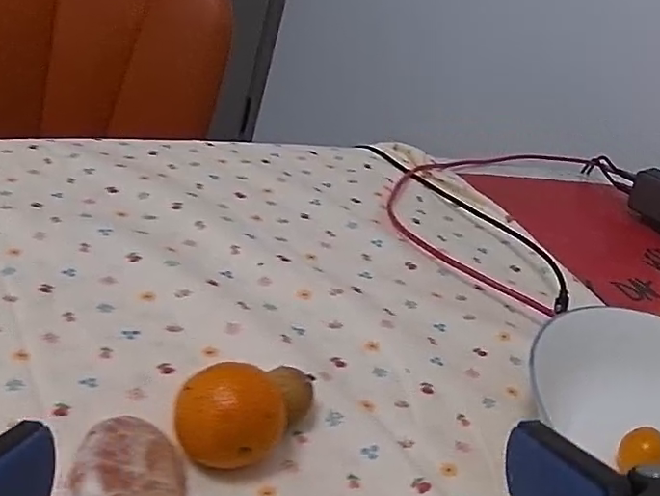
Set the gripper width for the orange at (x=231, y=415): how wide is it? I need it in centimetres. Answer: 4.3 centimetres
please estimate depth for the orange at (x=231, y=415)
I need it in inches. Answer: 10.3 inches
